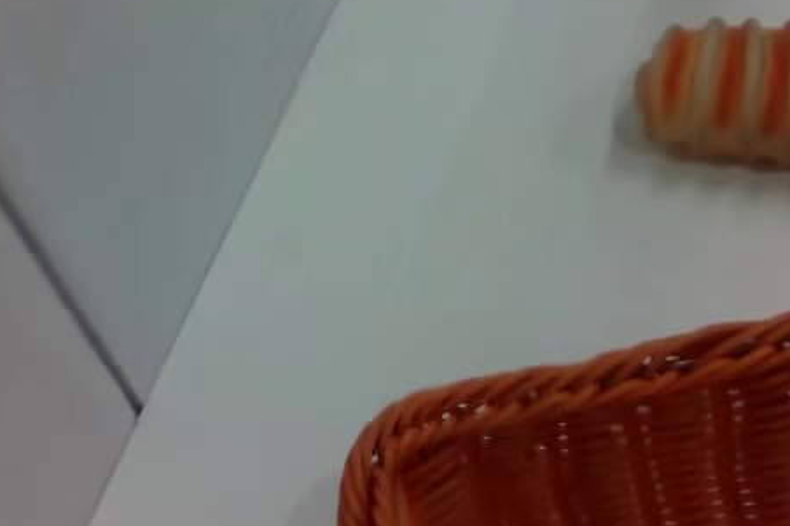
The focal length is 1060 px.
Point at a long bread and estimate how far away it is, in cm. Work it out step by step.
Location: (736, 93)
Opposite edges: (726, 161), (729, 25)
Span in the image = √((729 − 726)² + (161 − 25)²) = 136 px
Real span ≈ 5.6 cm
Distance = focal length × real span / span in the image = 1060 × 5.6 / 136 = 43.6 cm
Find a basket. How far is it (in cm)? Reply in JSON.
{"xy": [610, 486], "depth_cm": 33.7}
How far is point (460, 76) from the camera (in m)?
0.502
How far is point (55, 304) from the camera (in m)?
0.359
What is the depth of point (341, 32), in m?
0.538
